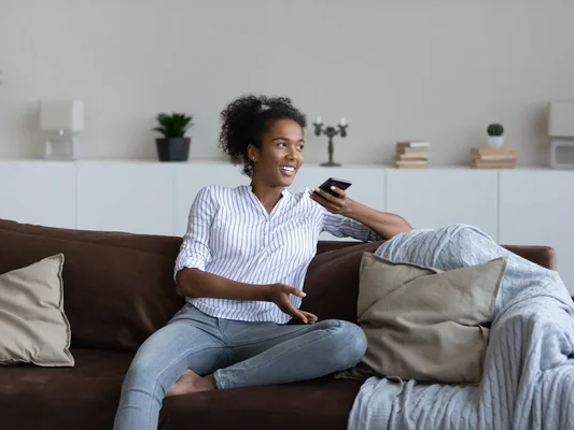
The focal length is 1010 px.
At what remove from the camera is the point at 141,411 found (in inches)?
102

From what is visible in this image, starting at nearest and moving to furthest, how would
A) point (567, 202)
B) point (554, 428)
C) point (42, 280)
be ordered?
point (554, 428)
point (42, 280)
point (567, 202)

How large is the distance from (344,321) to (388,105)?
3.14m

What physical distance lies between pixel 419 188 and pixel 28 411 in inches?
121

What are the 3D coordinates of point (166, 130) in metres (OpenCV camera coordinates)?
(-0.69, -0.49, 5.81)

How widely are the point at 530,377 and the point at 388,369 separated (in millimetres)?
447

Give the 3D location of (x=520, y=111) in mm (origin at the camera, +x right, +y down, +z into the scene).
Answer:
(1321, -587, 5706)

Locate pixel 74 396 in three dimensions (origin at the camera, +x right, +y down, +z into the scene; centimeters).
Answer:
(-58, 50, 276)

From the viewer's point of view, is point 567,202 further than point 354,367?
Yes

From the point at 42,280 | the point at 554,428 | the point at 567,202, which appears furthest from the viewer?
the point at 567,202

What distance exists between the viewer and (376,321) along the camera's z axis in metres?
2.94

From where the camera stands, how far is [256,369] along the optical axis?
279 cm

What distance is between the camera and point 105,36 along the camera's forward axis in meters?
5.98

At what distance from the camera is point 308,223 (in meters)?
3.24

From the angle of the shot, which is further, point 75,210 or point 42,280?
point 75,210

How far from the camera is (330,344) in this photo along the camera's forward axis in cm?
276

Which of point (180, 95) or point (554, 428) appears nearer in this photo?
point (554, 428)

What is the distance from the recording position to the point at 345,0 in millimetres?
5773

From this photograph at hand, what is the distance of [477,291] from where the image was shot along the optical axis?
286cm

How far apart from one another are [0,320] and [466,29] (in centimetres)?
350

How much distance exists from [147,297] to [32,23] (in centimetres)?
332

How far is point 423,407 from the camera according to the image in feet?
8.46

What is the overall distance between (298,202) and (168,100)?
2.90 meters
